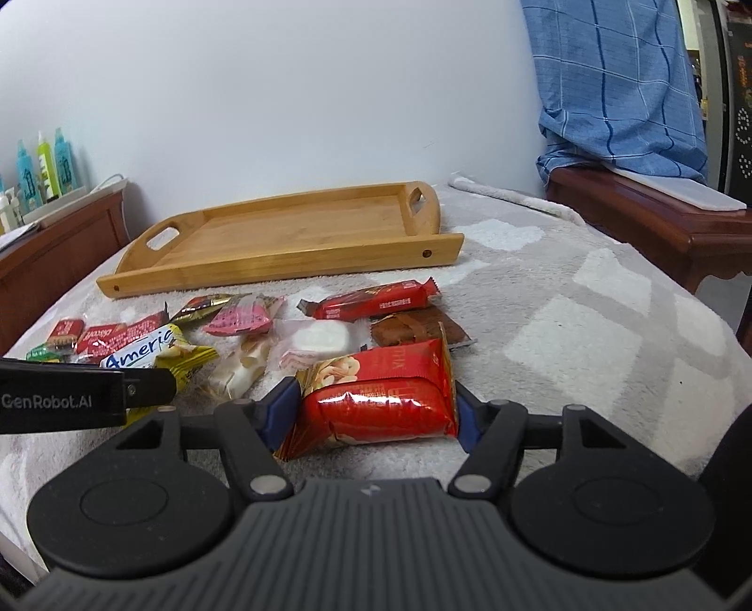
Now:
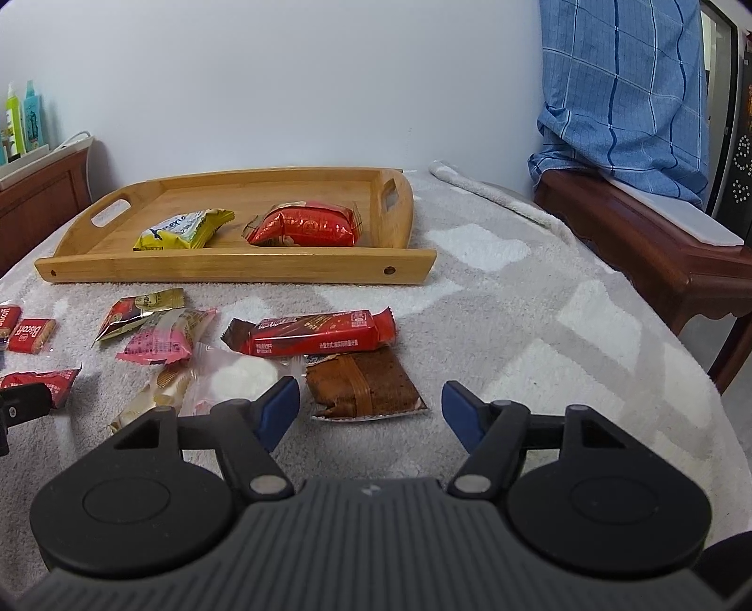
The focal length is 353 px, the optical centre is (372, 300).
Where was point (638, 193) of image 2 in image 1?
[641, 177]
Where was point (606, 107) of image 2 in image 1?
[599, 102]
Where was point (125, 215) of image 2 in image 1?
[177, 240]
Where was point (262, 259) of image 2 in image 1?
[318, 253]
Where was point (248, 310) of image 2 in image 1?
[311, 295]
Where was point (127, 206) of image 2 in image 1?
[176, 232]
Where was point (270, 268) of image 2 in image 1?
[326, 261]
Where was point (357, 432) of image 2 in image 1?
hidden
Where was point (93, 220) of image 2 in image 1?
[148, 244]
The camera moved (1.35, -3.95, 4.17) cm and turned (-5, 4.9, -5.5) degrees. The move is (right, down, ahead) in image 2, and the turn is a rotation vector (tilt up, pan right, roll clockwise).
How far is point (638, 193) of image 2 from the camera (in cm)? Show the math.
Match in image 1: (641, 177)
Lens distortion: too large to triangulate
Depth ≈ 45.9 cm
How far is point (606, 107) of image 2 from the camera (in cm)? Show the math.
Match in image 1: (599, 102)
Lens distortion: too large to triangulate
Depth ≈ 47.6 cm
